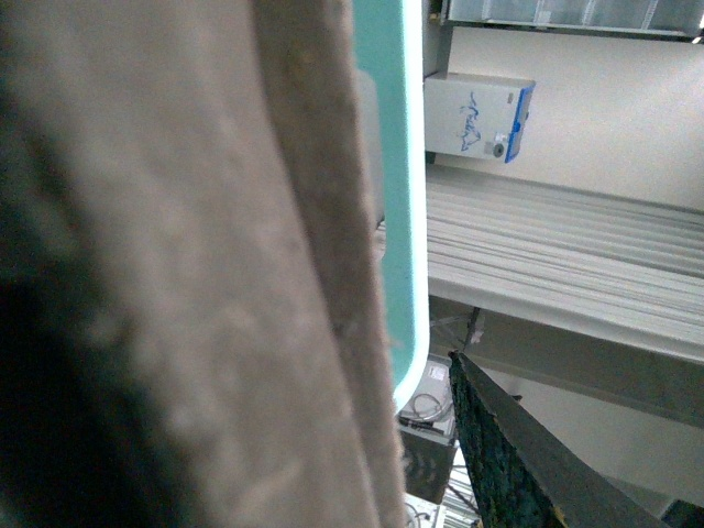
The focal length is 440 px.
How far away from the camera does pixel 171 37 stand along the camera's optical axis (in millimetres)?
63

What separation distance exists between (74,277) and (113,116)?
2.3 centimetres

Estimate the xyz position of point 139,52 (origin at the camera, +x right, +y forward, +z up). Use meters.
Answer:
(-0.030, 0.062, 0.031)

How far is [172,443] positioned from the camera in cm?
6.1

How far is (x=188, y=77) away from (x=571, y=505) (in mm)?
83

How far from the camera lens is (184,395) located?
6.2cm

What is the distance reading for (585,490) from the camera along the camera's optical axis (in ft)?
0.209

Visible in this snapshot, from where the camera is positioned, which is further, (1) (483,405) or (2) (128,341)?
(1) (483,405)

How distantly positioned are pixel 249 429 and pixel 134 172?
0.042 metres

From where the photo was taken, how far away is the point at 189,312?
0.212 feet

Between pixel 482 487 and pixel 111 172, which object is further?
pixel 482 487

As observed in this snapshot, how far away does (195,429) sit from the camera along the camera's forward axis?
0.063 metres

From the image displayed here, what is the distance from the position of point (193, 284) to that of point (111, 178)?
0.018 metres

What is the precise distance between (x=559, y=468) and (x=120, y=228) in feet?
0.241

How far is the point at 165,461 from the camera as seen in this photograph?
0.202 ft

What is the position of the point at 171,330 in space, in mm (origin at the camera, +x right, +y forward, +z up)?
(-26, 62, -9)

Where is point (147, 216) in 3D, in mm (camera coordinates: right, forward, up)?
(-28, 61, 8)

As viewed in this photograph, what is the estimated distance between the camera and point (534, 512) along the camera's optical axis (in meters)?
0.066

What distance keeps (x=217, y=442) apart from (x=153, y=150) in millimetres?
43

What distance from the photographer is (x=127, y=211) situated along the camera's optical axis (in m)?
0.060

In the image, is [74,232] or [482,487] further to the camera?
[482,487]
